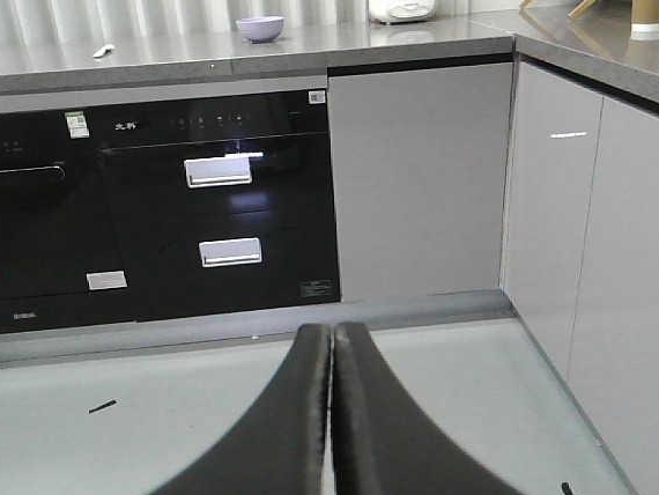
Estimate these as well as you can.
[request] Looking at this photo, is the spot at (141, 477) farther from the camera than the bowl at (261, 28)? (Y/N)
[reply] N
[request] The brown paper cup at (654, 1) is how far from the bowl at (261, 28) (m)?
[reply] 0.922m
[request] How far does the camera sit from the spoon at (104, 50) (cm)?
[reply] 154.7cm
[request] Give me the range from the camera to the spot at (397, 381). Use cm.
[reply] 9.4cm
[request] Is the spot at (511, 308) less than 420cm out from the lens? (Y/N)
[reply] Y
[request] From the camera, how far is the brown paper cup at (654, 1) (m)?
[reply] 1.189m
